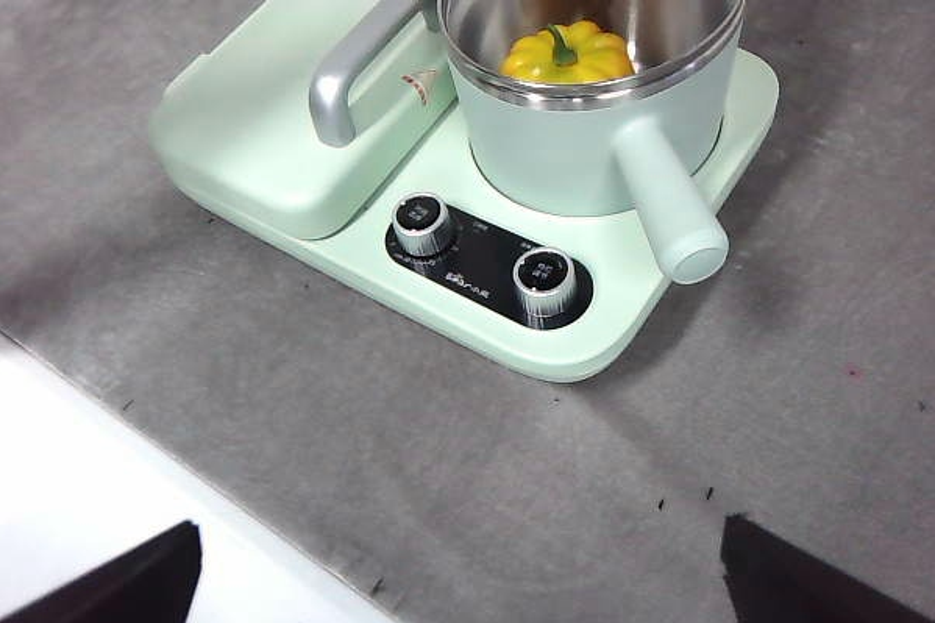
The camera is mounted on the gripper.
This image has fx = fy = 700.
With a tolerance of 3 cm, is the gripper pointed at the pot at [575, 142]? -> Nope
Looking at the image, does the yellow pumpkin at [567, 55] sit to the right of the end effector? -> Yep
From the camera, how far is the pot at [575, 142] in cm? -> 35.7
If the end effector travels 14 cm straight along where it's pointed, does it stop short of the yellow pumpkin at [567, 55]? -> Yep
